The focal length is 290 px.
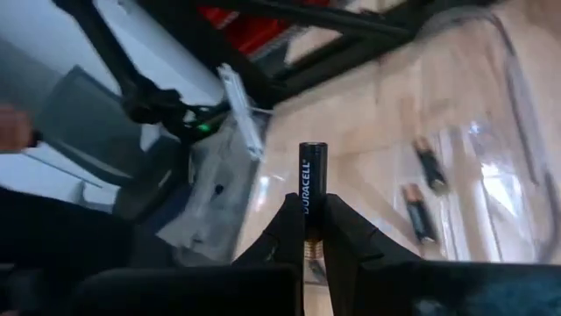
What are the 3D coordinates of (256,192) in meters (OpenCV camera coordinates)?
(-0.041, 0.048, 0.403)

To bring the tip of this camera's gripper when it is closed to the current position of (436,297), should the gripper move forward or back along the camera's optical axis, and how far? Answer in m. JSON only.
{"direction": "back", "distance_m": 0.074}

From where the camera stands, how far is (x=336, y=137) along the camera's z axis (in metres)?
0.356

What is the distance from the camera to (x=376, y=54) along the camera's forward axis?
377 mm

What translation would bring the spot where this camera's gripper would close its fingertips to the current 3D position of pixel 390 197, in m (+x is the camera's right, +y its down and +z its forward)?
(0.087, 0.017, 0.156)

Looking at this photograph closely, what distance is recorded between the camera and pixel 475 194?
0.218 metres

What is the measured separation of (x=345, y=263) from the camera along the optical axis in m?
0.066

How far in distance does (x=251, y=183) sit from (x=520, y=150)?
313 millimetres

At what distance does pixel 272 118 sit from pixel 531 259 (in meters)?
0.373

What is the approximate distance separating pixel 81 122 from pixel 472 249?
146.3 cm

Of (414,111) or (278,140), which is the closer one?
(414,111)

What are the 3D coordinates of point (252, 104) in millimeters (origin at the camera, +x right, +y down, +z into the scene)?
(-55, -89, 474)

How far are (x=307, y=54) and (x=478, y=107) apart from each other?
29.3 centimetres

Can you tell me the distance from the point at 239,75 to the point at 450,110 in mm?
307

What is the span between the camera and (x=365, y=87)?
36.8 cm

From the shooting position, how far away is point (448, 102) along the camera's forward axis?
276mm

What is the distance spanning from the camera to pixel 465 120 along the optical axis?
0.834ft

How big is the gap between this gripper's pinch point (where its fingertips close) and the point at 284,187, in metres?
0.261

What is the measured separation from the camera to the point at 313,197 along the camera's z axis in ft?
0.317

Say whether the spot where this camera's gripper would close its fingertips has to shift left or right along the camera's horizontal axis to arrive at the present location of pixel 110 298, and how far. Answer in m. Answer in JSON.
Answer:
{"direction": "left", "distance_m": 0.032}

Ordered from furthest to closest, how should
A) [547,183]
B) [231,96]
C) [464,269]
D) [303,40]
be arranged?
[303,40]
[231,96]
[547,183]
[464,269]

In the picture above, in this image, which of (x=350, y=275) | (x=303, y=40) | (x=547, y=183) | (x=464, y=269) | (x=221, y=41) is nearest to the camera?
(x=464, y=269)

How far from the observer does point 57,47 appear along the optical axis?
45.90 inches

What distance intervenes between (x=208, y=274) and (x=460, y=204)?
23.9 centimetres

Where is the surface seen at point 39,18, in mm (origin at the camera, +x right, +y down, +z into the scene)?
(-962, -546, 1106)

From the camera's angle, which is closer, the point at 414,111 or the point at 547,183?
the point at 547,183

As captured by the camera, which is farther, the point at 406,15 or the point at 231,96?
the point at 231,96
